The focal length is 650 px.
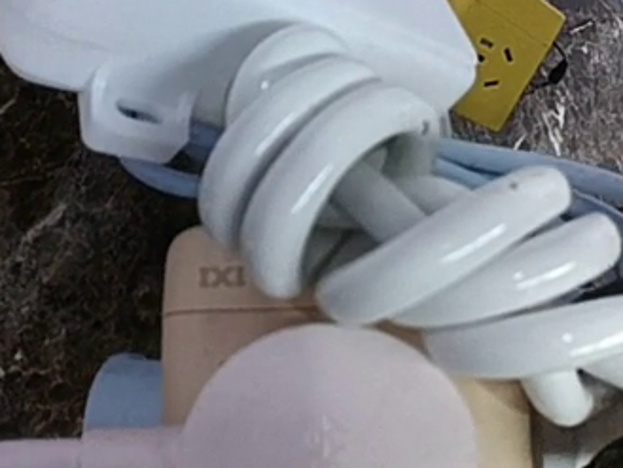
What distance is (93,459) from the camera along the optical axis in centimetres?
8.0

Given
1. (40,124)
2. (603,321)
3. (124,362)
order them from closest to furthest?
(603,321), (124,362), (40,124)

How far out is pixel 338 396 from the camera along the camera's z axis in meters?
0.075

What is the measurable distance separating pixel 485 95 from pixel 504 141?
10.0 centimetres

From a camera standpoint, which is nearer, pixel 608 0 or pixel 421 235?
pixel 421 235

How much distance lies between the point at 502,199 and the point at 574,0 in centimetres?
46.9

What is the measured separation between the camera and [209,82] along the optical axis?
93 mm

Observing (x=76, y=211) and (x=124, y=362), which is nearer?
(x=124, y=362)

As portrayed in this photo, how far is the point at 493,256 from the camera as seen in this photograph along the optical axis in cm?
7.4

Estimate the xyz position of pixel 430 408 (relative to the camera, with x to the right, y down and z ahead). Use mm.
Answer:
(14, 21, 75)

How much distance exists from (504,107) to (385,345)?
0.205 m

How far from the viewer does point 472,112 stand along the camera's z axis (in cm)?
25.3

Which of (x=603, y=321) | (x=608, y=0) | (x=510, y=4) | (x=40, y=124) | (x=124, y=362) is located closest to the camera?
(x=603, y=321)

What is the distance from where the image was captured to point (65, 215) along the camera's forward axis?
0.184 m

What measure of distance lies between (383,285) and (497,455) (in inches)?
1.36

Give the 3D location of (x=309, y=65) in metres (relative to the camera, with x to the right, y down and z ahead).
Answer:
(0.000, -0.022, 0.082)

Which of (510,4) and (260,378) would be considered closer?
(260,378)

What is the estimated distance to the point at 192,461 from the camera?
2.94 inches

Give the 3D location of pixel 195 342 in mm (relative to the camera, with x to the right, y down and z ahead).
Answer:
(-16, 15, 88)

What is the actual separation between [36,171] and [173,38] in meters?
0.115

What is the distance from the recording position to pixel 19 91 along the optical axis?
0.181 m

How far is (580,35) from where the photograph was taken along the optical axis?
45.3cm

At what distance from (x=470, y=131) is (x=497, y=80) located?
0.077m
